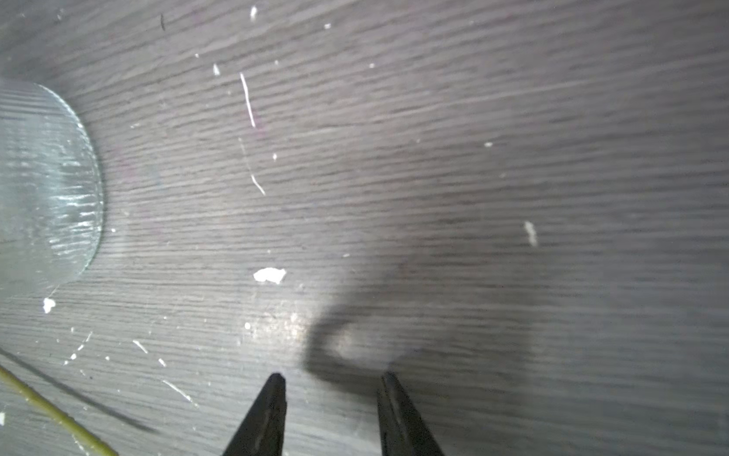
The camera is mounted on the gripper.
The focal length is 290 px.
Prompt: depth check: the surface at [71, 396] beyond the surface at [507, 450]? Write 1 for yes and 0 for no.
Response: 1

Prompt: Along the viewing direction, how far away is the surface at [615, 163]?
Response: 7.4 centimetres

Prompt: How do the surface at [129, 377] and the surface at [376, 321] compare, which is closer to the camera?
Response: The surface at [376, 321]

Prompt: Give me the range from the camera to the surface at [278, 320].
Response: 10.4 centimetres

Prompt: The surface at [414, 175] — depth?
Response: 8.5 centimetres

